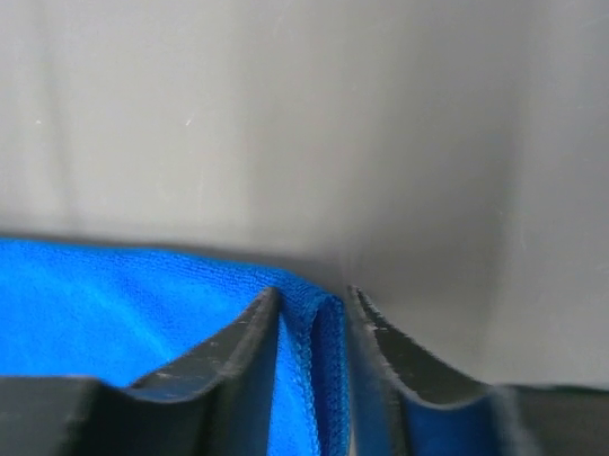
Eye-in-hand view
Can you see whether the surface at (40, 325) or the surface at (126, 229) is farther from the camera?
surface at (40, 325)

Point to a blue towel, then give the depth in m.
(74, 301), 0.208 metres

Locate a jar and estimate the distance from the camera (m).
Jar not found.

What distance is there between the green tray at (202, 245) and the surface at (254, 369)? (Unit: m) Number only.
Green tray not visible.

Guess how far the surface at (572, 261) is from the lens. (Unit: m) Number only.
0.115

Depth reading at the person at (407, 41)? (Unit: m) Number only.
Person not visible.

